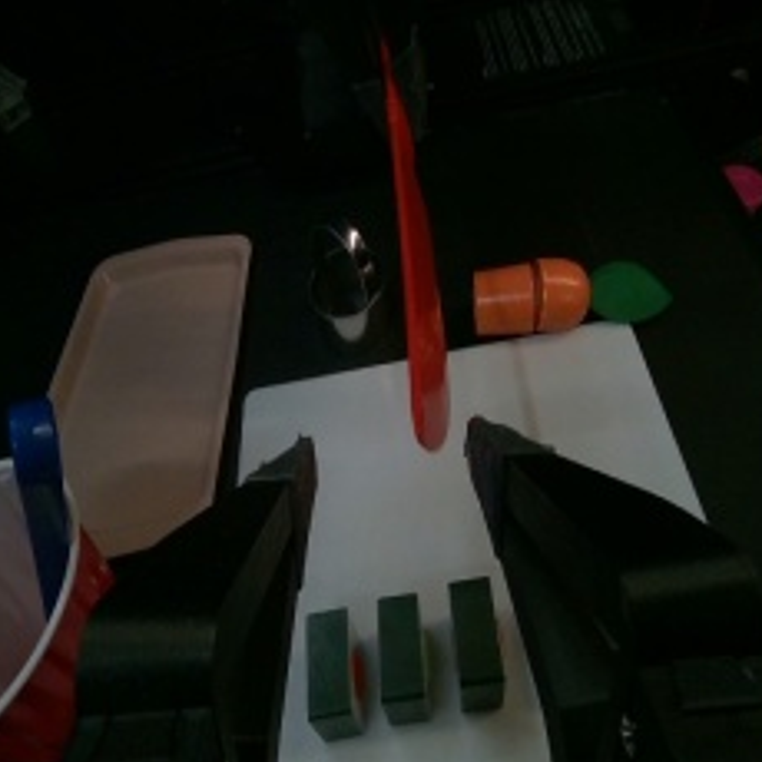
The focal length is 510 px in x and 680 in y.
Question: I'm about to grab the sushi block. How wide is it?
Answer: Around 0.019 metres.

Question: Determine the distance from the sushi block at x=382, y=654 to the pink tray at x=144, y=356.
Answer: Around 0.268 metres.

Question: Between the pink tray and the sushi block, which is further from where the shot was taken?
Answer: The pink tray.

